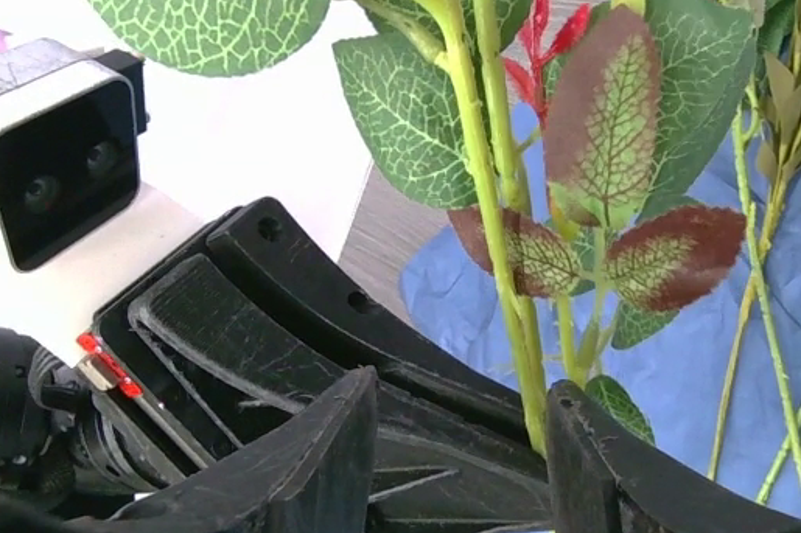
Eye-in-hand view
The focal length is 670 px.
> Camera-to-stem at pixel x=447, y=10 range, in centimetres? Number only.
11.2
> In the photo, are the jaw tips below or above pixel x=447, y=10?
Below
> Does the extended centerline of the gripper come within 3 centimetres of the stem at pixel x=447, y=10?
No
